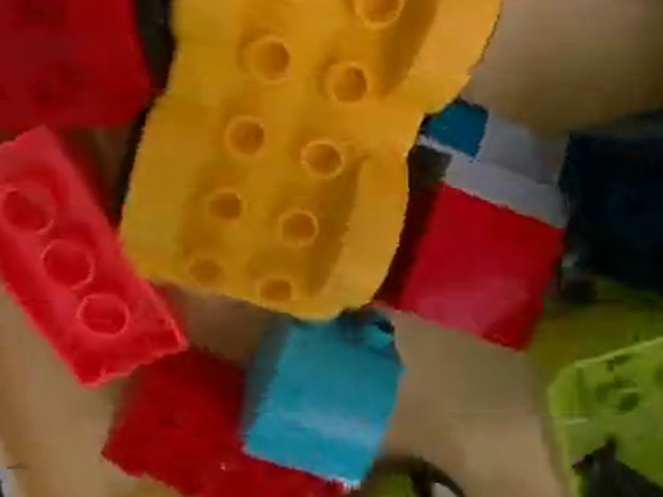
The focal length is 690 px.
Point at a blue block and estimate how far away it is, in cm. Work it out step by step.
Pixel: (324, 380)
Edges: (249, 376), (394, 405)
Span in pixels = √((394 − 249)² + (405 − 376)²) = 148 px
True span ≈ 3.8 cm
Depth = focal length × true span ÷ span in pixels = 690 × 3.8 ÷ 148 = 17.7 cm
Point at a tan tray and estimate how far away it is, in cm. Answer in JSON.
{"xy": [586, 43], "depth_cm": 15.9}
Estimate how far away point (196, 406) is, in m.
0.179
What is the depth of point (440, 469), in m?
0.216
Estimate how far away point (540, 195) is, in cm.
15.4
